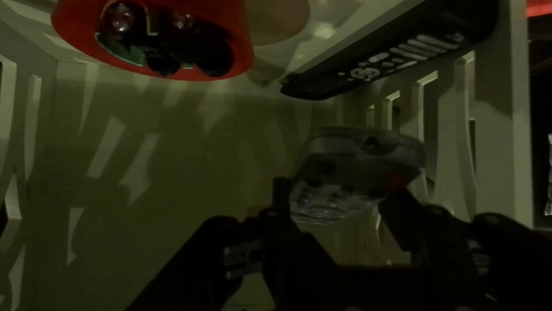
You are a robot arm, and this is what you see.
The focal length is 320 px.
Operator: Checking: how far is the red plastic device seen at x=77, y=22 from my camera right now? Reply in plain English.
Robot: Approximately 18.3 cm.
